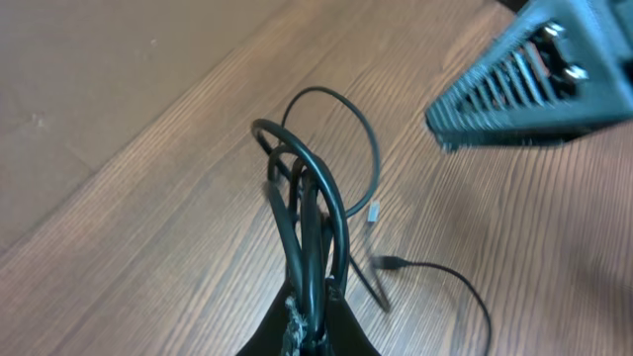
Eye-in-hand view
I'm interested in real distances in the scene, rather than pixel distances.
Please give distance of the point at (457, 289) from the point at (369, 145). -> About 23.4 centimeters
The point at (457, 289) is less than 86 centimeters from camera, true? -> Yes
What depth does the camera see the point at (334, 95) at? -> About 55.9 centimeters
Which lies at the greater depth: the point at (612, 63) or the point at (36, 217)? -> The point at (36, 217)
